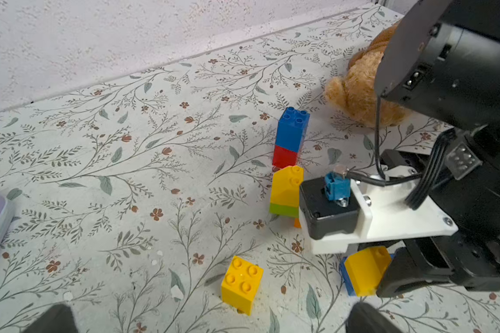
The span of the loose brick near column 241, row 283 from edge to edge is 3 centimeters.
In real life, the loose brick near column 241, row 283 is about 4 centimeters long.
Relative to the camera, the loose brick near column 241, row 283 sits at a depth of 27 centimeters.
